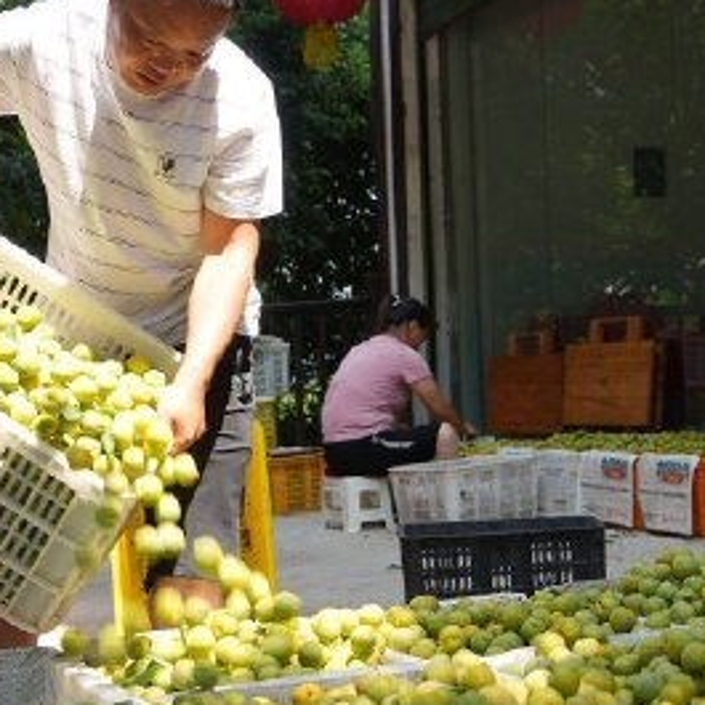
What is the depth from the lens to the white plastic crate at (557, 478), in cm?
907.8
